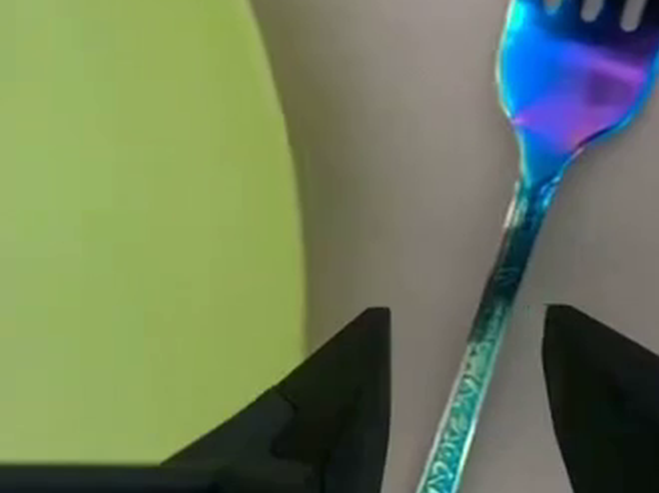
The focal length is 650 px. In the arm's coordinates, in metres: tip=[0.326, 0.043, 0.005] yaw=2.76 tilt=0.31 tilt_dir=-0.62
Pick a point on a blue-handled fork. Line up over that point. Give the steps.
Blue-handled fork: pixel (530, 198)
Spot straight below the gripper: (466, 329)
Offset right in the image ≈ 0.009 m
Offset up in the image ≈ 0.023 m
Image right, in the arm's axes = (cos(yaw), sin(yaw)) = (cos(2.76), sin(2.76)) = (-0.928, 0.372)
Image up, in the arm's axes = (-sin(yaw), cos(yaw)) = (-0.372, -0.928)
Move = offset right × image right + offset up × image up = 0.009 × (-0.928, 0.372) + 0.023 × (-0.372, -0.928) = (-0.017, -0.018) m
New position = tip + move = (0.326, 0.043) + (-0.017, -0.018) = (0.309, 0.025) m
Distance to move = √((-0.017)² + (-0.018)²) = 0.025 m
Lined up to begin with (within 0.02 m)? 0.025 ≥ 0.02, so no
